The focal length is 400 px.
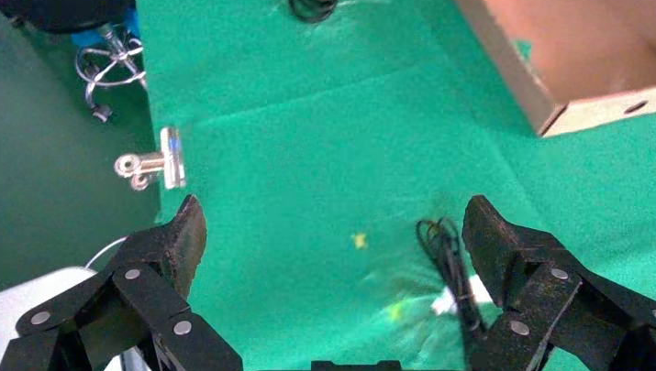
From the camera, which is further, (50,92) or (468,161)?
(50,92)

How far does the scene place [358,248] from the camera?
356mm

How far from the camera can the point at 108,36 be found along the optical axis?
118.5cm

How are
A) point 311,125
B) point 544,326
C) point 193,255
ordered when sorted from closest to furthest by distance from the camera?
point 544,326, point 193,255, point 311,125

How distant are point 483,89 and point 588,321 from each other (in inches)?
14.89

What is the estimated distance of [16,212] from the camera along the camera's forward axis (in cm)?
123.3

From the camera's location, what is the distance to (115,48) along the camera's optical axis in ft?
4.036

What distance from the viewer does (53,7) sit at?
911mm

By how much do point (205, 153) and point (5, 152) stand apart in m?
1.368

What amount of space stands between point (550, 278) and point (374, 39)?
42.4 cm

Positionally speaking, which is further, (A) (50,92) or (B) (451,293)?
(A) (50,92)

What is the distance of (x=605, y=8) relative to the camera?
49.8 centimetres

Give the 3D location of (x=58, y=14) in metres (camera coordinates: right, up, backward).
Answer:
(-0.663, 0.422, -0.934)

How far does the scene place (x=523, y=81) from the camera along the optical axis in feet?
1.345

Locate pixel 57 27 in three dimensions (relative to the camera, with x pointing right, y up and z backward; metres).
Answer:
(-0.690, 0.402, -0.969)

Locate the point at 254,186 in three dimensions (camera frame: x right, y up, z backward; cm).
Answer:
(-7.2, -0.1, -38.7)

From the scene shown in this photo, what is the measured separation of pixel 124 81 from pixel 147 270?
1512 mm

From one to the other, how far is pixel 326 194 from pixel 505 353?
307 millimetres

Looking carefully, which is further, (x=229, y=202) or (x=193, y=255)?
(x=229, y=202)

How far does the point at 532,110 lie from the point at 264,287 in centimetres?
31.1

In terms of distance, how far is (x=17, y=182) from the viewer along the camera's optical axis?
1.277 metres

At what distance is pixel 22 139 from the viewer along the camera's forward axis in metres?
1.351

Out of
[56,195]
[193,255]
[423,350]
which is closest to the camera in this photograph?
[193,255]
